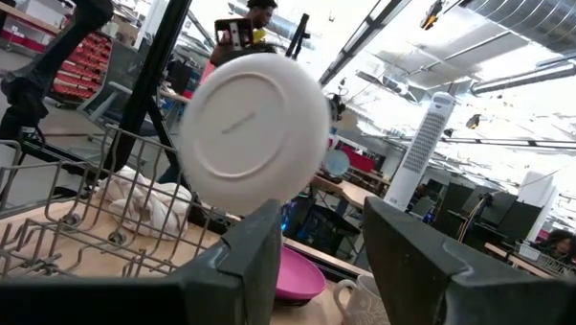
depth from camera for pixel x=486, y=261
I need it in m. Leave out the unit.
0.06
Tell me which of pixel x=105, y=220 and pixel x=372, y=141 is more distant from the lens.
pixel x=372, y=141
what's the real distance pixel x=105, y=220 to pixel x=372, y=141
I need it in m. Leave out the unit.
5.42
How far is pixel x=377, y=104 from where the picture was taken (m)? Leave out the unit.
5.70
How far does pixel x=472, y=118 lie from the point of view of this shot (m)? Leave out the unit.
5.21
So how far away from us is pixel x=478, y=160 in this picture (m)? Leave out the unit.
5.39
